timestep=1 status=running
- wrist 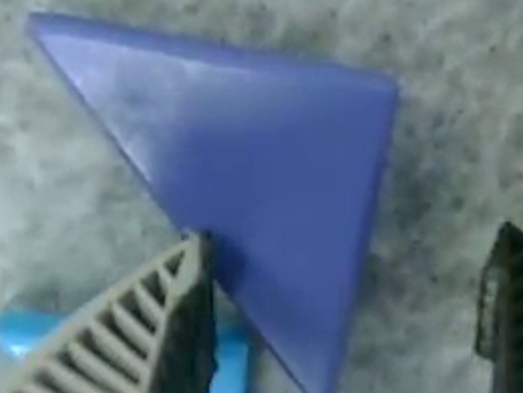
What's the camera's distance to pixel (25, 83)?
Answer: About 11.3 cm.
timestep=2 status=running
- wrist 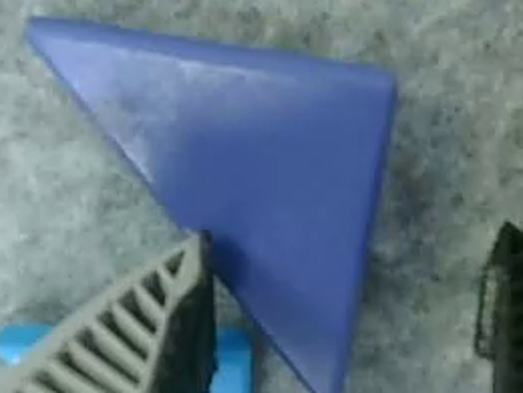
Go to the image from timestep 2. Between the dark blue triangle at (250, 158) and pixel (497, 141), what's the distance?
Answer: ~3.2 cm
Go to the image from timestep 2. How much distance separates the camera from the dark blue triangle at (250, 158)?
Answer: The depth is 10.7 cm.
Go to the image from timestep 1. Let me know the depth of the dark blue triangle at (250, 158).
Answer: The dark blue triangle at (250, 158) sits about 10.6 cm away.
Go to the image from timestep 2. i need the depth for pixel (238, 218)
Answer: I'd say 10.9 cm.
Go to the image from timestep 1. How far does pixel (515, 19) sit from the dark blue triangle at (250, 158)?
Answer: 3.7 cm or so.
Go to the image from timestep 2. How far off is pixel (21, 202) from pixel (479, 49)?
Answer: They're about 6.0 cm apart.
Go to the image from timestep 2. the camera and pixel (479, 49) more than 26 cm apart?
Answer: no
